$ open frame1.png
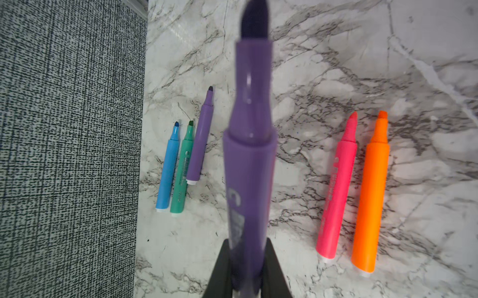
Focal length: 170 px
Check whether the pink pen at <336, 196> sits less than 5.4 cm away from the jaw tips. No
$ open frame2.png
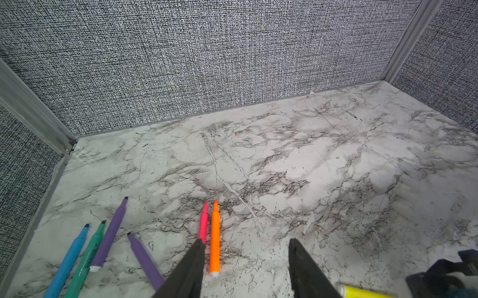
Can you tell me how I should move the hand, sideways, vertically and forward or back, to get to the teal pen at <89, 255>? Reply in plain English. 26 cm to the left, 18 cm down and 11 cm forward from the fingertips.
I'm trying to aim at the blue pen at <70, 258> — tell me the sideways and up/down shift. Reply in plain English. 28 cm to the left and 18 cm down, then it's aligned.
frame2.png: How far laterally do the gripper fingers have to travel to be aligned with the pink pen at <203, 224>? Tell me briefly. Should be 8 cm to the left.
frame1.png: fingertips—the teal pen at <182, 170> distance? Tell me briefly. Estimated at 16 cm.
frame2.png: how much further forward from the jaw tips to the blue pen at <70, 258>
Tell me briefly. 11 cm from the fingertips.
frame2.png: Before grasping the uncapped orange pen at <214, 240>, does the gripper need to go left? Yes
